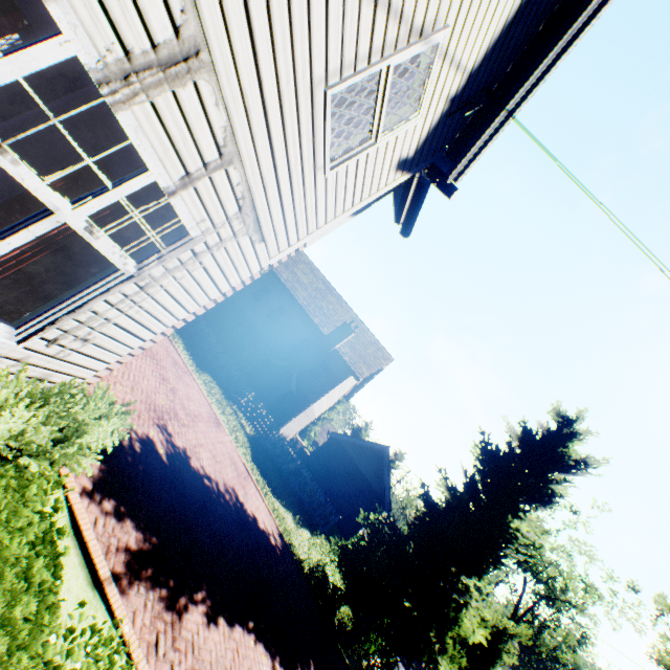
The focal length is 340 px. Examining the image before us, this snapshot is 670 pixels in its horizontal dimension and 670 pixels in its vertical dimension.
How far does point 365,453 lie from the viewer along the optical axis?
68.7 ft

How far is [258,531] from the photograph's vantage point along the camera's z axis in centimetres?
1073

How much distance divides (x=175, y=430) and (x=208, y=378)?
8.04 metres

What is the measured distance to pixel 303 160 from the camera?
144 inches

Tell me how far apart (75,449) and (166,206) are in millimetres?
2815

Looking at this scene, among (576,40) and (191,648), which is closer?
(576,40)

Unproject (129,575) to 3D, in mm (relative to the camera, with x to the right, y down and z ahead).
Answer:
(-2821, 3295, 4594)

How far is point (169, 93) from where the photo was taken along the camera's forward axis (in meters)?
2.31

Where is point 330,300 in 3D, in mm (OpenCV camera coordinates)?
(-388, -2802, 27594)

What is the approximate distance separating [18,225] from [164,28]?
5.72 metres

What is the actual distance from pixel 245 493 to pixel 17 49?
40.4ft

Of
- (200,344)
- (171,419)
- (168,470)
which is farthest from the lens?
(200,344)

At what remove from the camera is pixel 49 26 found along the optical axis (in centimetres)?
604

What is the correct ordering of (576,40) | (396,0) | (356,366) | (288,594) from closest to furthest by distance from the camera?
1. (396,0)
2. (576,40)
3. (288,594)
4. (356,366)

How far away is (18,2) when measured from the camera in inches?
245

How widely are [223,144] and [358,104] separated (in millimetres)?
1939

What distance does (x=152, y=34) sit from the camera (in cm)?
201

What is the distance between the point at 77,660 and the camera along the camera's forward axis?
10.5ft

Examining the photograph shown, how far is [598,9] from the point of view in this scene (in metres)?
4.18

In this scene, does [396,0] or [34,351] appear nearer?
[396,0]

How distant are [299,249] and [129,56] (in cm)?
425

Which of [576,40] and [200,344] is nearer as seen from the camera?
[576,40]

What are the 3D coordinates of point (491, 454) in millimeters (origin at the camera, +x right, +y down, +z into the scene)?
(7121, 5454, 15242)
